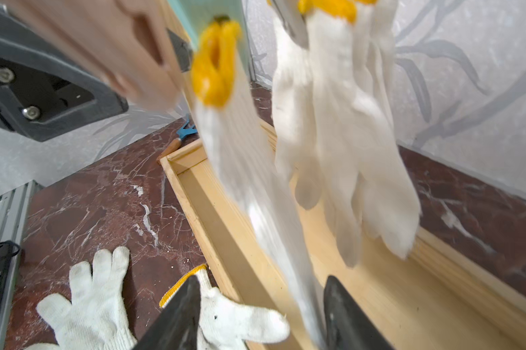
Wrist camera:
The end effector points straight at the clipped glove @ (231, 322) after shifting 3.1 cm to the left and 17.1 cm down.
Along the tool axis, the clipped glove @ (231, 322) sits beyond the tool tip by 8.0 cm.
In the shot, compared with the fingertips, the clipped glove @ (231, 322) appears lower.
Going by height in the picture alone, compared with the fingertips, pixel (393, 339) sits lower.
